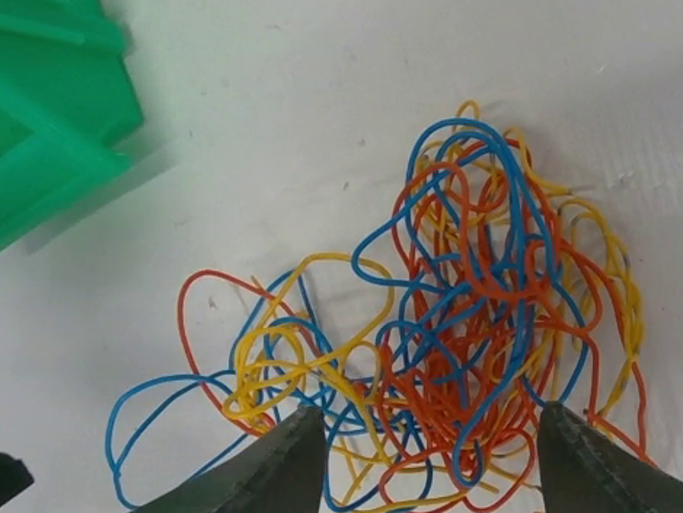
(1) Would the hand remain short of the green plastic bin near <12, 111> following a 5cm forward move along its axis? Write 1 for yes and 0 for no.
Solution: 1
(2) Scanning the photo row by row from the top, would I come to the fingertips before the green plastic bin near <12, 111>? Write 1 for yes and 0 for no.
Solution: 0
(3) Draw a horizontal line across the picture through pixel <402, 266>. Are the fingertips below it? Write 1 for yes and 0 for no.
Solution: 1
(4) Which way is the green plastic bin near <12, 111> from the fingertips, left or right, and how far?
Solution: 14cm left
